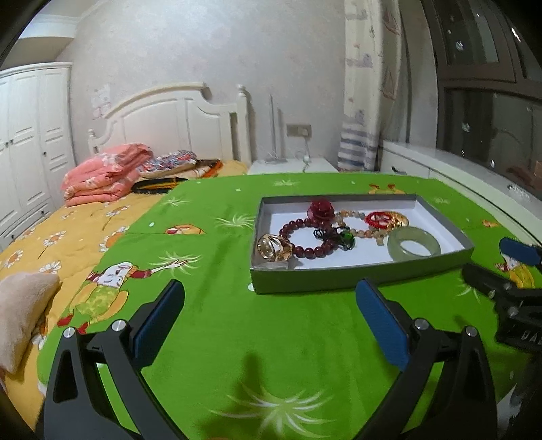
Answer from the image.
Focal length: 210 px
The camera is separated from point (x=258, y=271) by 19.7 cm.
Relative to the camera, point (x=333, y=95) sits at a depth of 125.0 cm.
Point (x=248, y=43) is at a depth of 107.8 cm.
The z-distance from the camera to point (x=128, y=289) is 21.0 cm.
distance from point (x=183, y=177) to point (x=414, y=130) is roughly 130.8 cm
